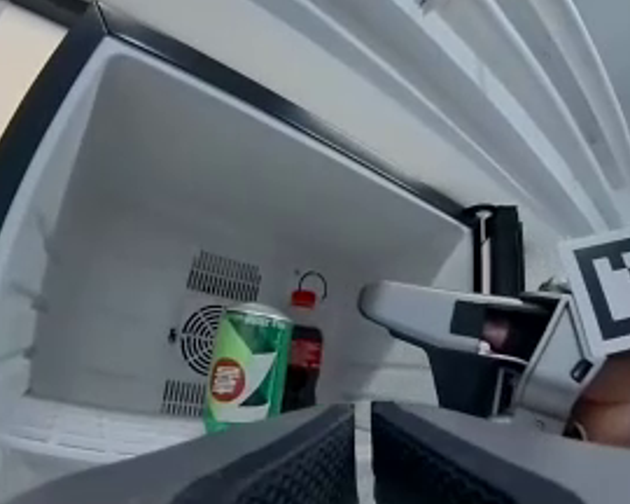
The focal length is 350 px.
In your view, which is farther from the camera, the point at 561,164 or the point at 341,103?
the point at 561,164

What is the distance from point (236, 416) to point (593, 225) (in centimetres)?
249.7

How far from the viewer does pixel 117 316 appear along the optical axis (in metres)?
0.339

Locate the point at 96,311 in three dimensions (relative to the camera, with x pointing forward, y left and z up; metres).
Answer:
(0.328, 0.218, -0.062)

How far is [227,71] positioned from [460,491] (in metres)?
0.255

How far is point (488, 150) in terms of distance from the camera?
4.345ft

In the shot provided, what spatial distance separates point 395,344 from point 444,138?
0.936 metres

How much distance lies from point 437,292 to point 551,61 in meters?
1.217

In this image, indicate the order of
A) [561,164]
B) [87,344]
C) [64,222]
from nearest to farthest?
[64,222], [87,344], [561,164]

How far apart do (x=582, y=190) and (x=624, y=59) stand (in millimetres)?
1369

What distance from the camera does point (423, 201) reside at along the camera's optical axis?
0.324 m

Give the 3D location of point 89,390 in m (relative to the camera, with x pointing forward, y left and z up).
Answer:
(0.310, 0.220, -0.137)

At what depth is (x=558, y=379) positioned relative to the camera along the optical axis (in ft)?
0.455

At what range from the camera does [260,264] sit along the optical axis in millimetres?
444

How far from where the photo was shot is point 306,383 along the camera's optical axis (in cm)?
39.3

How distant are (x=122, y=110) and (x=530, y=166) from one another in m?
1.742

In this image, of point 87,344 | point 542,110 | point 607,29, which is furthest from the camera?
point 607,29

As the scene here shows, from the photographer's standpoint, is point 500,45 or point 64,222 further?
point 500,45

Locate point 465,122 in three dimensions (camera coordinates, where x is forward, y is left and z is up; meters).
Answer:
(1.240, -0.586, 0.505)

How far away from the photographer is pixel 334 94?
97.4 cm

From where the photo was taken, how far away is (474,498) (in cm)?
6.3

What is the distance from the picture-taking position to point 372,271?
463 mm

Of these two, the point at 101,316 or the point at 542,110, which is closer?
the point at 101,316
